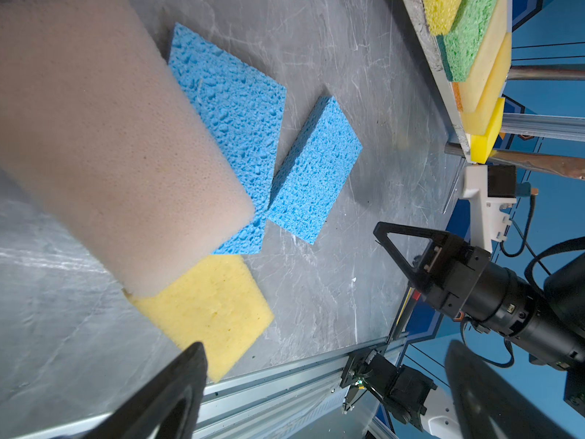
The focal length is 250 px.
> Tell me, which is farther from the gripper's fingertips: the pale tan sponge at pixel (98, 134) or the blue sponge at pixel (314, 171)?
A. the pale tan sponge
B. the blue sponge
B
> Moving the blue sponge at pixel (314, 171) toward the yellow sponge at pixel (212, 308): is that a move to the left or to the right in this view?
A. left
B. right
A
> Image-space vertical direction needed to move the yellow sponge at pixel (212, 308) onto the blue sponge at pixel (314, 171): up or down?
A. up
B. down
A
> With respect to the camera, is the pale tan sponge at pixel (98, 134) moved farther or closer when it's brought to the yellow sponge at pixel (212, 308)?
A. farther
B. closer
A
